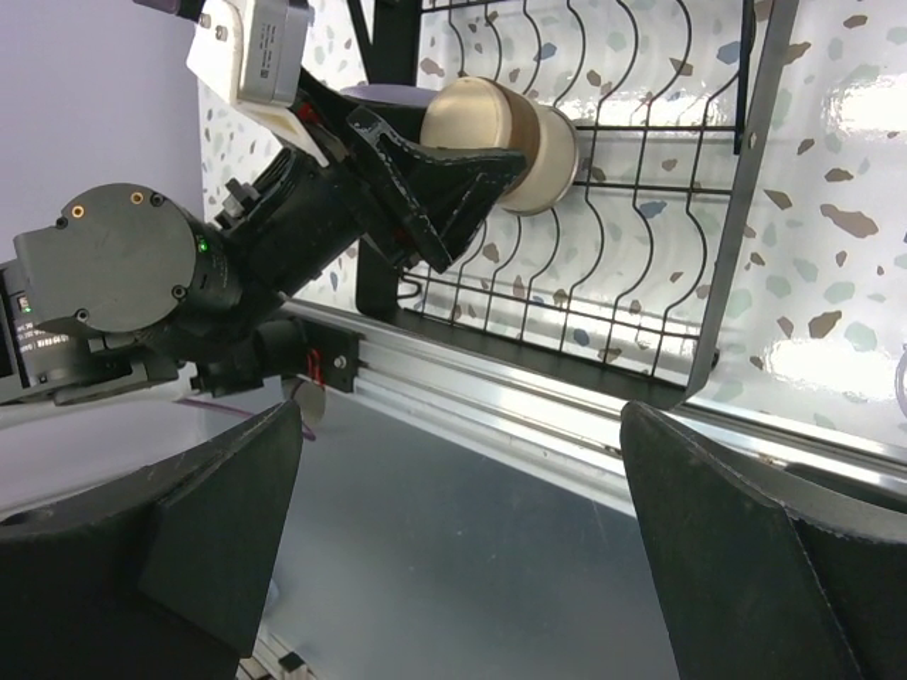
Is the gap between the fingertips and the rack at x=600, y=293 smaller than 50 centimeters?
Options: No | Yes
=> Yes
